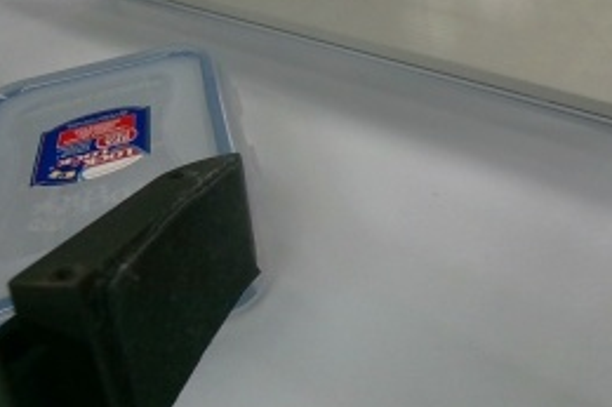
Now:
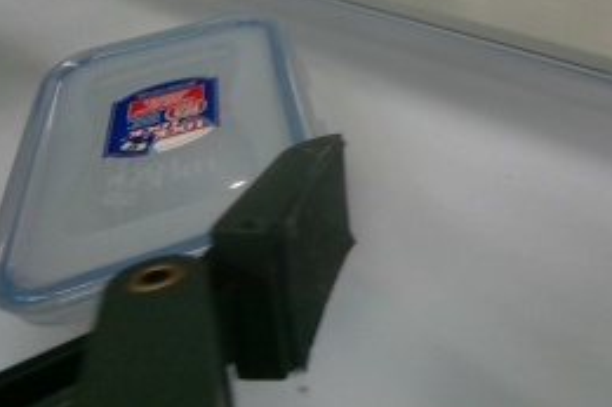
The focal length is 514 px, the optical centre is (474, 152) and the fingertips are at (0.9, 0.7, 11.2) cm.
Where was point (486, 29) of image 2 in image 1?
[416, 57]
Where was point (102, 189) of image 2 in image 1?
[28, 216]
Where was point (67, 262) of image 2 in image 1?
out of view
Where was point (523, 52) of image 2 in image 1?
[453, 78]
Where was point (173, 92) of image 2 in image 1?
[103, 122]
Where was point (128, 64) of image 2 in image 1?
[59, 95]
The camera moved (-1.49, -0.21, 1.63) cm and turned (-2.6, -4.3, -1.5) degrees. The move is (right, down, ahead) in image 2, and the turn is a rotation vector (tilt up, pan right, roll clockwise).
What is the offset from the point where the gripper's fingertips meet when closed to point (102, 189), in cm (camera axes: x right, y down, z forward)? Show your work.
Same point in image 1: (28, 216)
Lens distortion: small
Without the rotation = (28, 216) rotated by (2.6, 4.3, 1.5) degrees = (92, 179)
Disparity in x = 92 - 102 = -10 px
Pixels from centre = 92 - 474 = -382 px
Depth = (focal length * move right - pixels from centre * move ahead) / disparity = (514 * (-1.49) - (-382) * 1.63) / (-10) = (-765.86 - (-622.66)) / (-10) = -143.2 / (-10) = 14.3 cm
Right of the camera: about -10.5 cm
Down from the camera: about 1.0 cm
Offset = (right, down, depth) - fingertips = (-10.5, 1.0, 14.3) - (0.9, 0.7, 11.2) = (-11.4, 0.3, 3.1) cm
If I closed now, would that point be between the fingertips? no
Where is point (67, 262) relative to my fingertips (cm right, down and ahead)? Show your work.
Same point in image 1: out of view, so can't triangulate
Estimated depth: about 13.4 cm
Right of the camera: about -10.8 cm
Down from the camera: about 2.9 cm
Offset = (right, down, depth) - fingertips = (-10.8, 2.9, 13.4) - (0.9, 0.7, 11.2) = (-11.7, 2.2, 2.2) cm
If I closed now, would that point be between the fingertips? no
